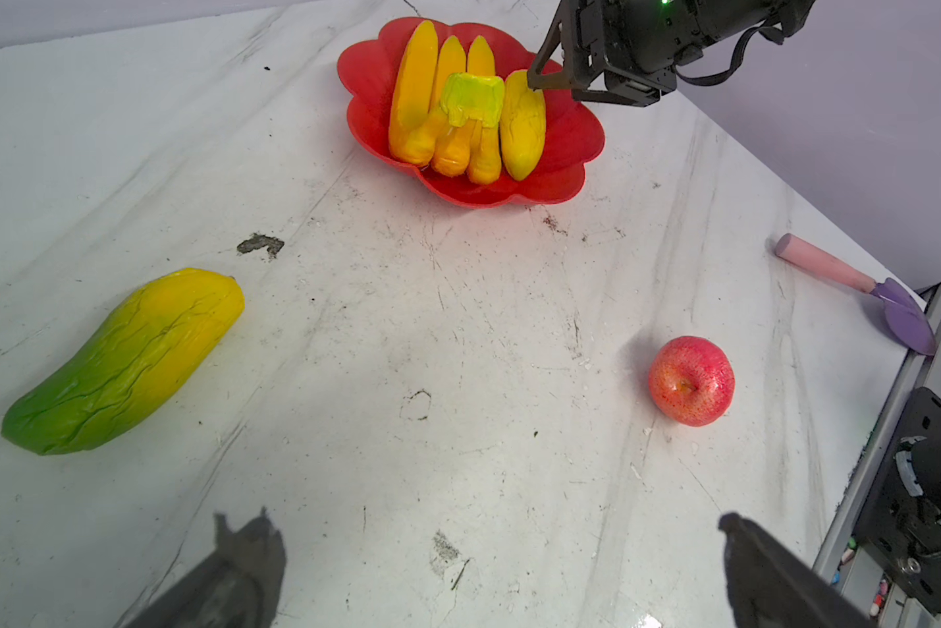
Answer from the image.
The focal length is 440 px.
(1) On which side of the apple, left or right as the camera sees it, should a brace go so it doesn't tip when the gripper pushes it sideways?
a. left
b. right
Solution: b.
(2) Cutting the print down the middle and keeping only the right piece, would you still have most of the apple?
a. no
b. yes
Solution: b.
